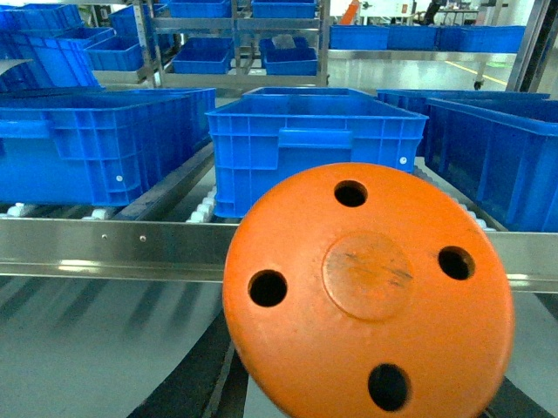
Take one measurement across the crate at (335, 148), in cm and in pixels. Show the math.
True span: about 29.7 cm
Edge pixels: (215, 158), (418, 142)
Span in pixels = sqrt((418 - 215)^2 + (158 - 142)^2) = 204 px
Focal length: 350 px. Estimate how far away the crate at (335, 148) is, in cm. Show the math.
Depth = focal length * true span / span in pixels = 350 * 29.7 / 204 = 51.0 cm
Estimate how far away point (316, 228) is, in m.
0.080
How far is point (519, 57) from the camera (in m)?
1.143
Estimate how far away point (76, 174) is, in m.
0.564
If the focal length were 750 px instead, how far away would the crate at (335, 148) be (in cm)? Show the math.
Depth = focal length * true span / span in pixels = 750 * 29.7 / 204 = 109.2 cm
